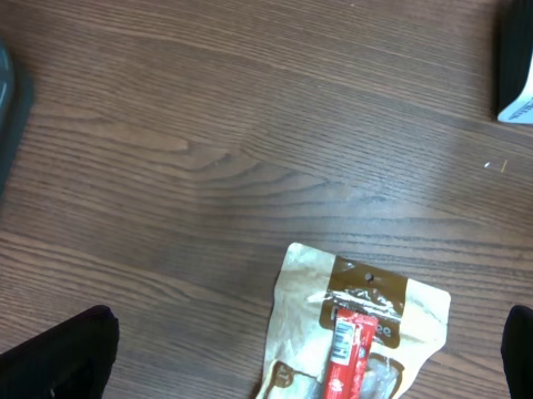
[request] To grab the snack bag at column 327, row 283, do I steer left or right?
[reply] Right.
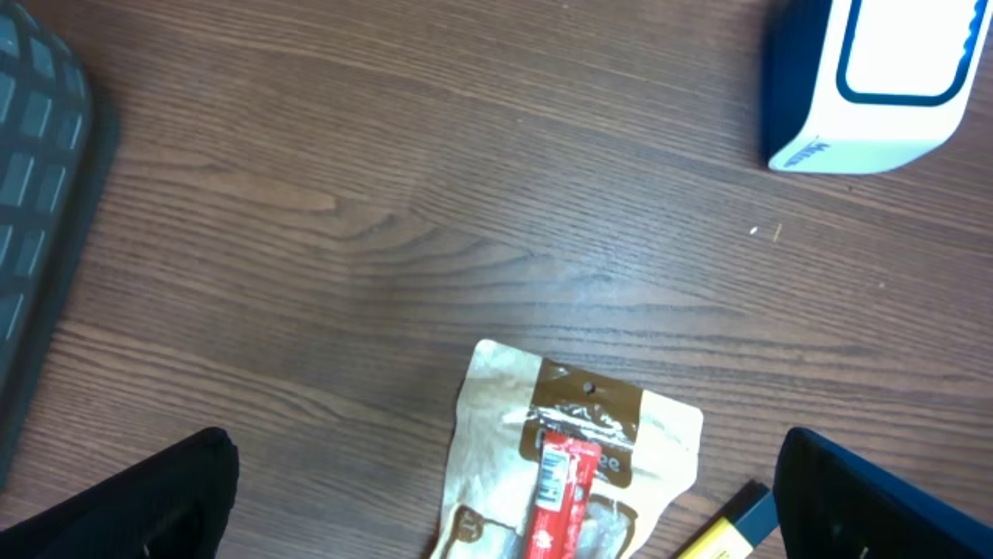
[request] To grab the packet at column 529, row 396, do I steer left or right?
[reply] Right.
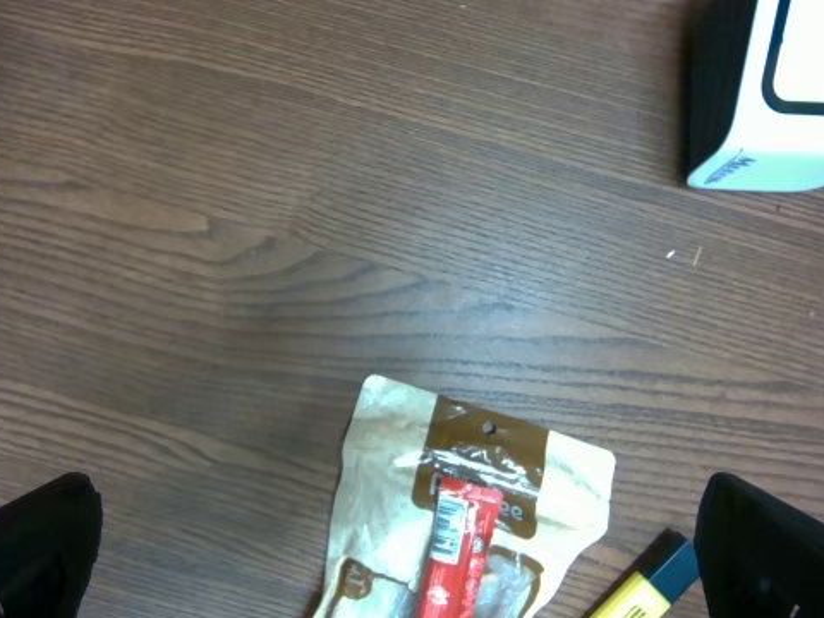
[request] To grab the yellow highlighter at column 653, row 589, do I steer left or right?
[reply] Right.
